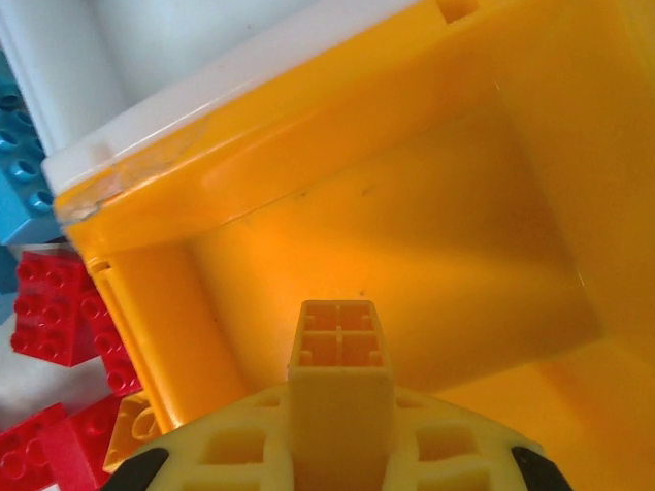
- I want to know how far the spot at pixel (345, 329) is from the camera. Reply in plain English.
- The spot at pixel (345, 329) appears at a camera distance of 8.2 centimeters.
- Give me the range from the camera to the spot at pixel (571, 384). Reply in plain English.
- From the lens, the spot at pixel (571, 384) is about 12.9 centimeters away.
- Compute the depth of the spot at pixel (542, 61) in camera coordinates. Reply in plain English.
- Looking through the camera, the spot at pixel (542, 61) is about 10.8 centimeters away.
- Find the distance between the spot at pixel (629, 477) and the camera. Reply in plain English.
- From the viewpoint of this photo, the spot at pixel (629, 477) is 8.6 centimeters away.
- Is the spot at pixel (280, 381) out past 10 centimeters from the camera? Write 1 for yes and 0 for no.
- 1
